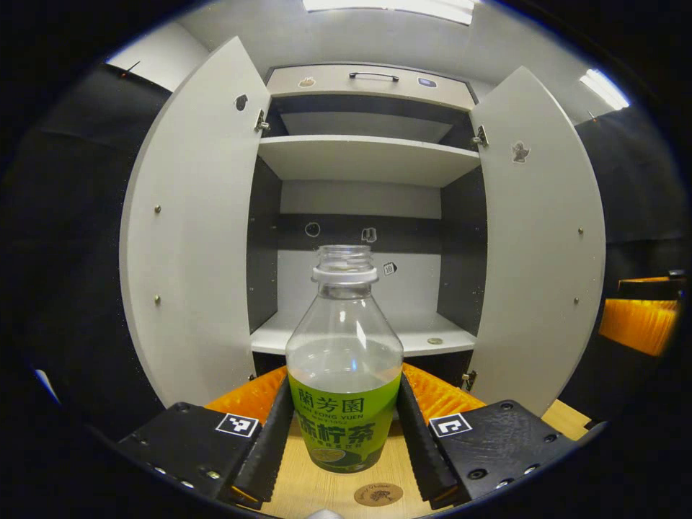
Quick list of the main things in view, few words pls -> Bottle, gripper, open cabinet, stickers, ceiling lights
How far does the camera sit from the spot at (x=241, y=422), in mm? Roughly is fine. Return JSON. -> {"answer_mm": 64}
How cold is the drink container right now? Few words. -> Can't tell from a photo
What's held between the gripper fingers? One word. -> Bottle
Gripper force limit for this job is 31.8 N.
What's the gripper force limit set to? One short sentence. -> The gripper force limit is 31.8 N.
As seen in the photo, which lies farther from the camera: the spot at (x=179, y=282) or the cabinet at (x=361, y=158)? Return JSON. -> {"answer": "cabinet at (x=361, y=158)"}
